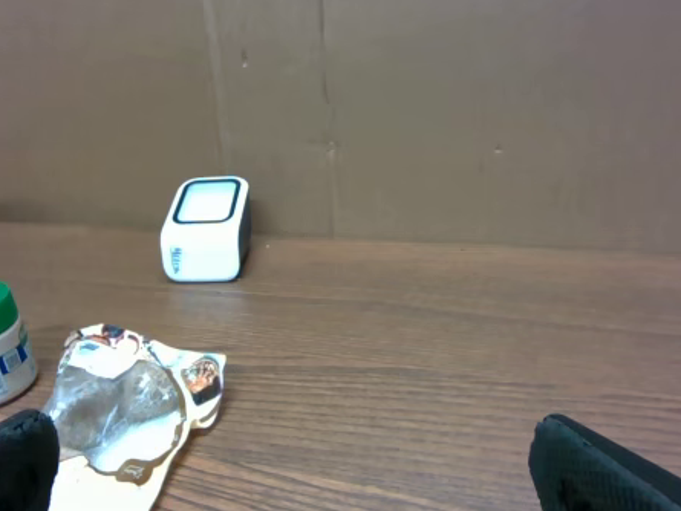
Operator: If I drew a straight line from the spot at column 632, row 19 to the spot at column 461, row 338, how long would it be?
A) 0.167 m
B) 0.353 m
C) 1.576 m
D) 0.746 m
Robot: B)
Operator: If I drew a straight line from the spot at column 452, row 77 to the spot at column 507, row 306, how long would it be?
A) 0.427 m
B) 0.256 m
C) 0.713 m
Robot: B)
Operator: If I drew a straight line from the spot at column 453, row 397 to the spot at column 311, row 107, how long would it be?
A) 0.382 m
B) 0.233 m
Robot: A)
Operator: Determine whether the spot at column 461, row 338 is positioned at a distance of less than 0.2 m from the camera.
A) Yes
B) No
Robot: B)
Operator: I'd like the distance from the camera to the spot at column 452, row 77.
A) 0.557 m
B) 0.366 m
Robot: A)
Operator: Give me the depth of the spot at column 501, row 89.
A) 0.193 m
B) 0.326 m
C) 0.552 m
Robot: C)
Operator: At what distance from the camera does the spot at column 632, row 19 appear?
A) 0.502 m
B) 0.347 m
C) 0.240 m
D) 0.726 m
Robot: A)
